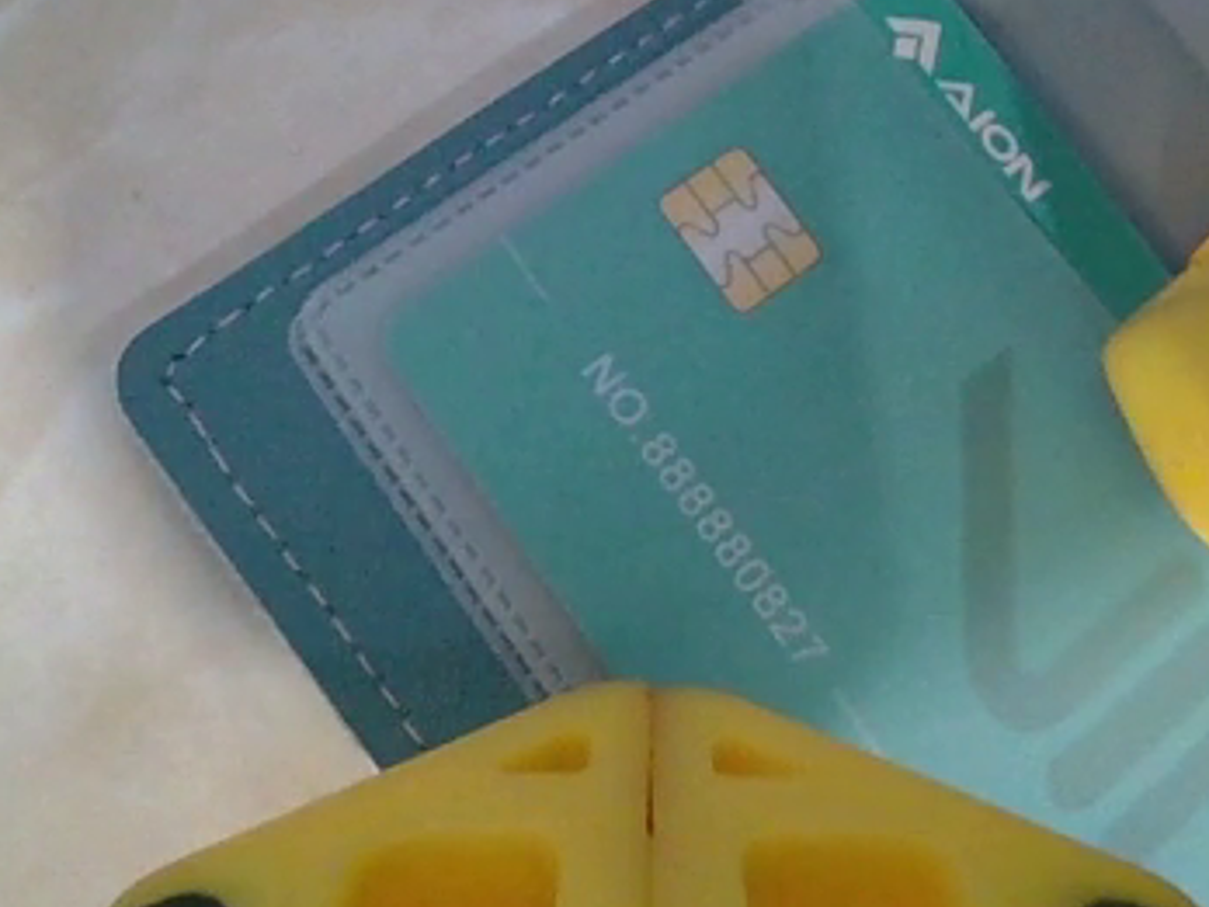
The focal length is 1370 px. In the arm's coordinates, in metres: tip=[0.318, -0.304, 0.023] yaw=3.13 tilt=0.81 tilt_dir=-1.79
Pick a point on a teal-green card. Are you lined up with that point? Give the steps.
Teal-green card: at (839, 460)
Spot straight below the gripper: (625, 757)
Error right in the picture ≈ 0.015 m
Error up in the picture ≈ 0.022 m
Picture right, in the arm's axes = (cos(yaw), sin(yaw)) = (cos(3.13), sin(3.13)) = (-1.000, 0.012)
Picture up, in the arm's axes = (-sin(yaw), cos(yaw)) = (-0.012, -1.000)
Move = error right · picture right + error up · picture up = 0.015 · (-1.000, 0.012) + 0.022 · (-0.012, -1.000) = (-0.015, -0.022) m
Goal = tip + move = (0.318, -0.304) + (-0.015, -0.022) = (0.303, -0.326) m
Distance to move = √((-0.015)² + (-0.022)²) = 0.027 m
Lined up (within 0.02 m)? 0.027 ≥ 0.02, so no
